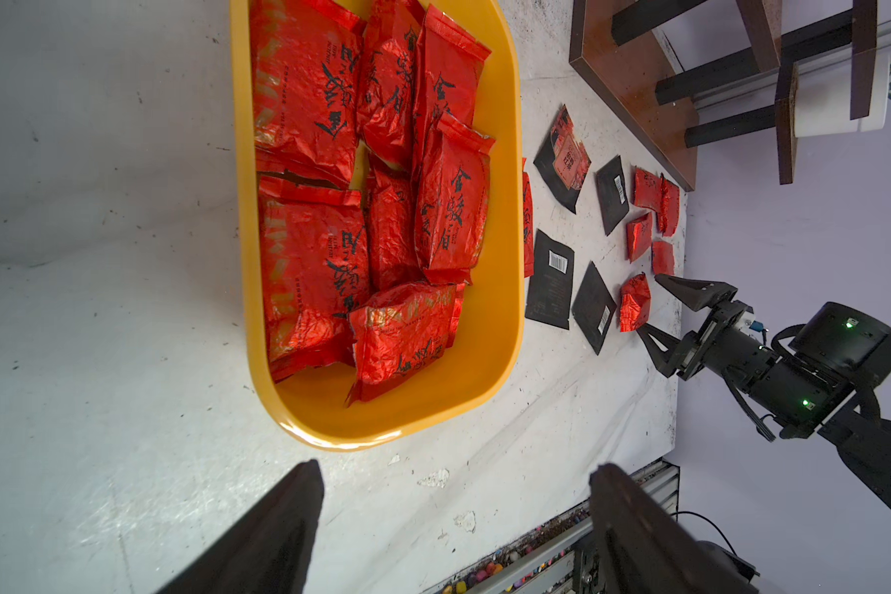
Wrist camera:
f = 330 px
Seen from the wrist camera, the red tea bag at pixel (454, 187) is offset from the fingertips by 0.4 cm to the left.
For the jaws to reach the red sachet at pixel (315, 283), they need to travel 7.7 cm to the left, 1.2 cm up and 9.8 cm forward.
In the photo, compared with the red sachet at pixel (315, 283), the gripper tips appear lower.
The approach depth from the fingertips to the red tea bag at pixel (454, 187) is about 15.0 cm.
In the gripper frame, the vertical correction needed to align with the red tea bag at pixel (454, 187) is 4.9 cm up.
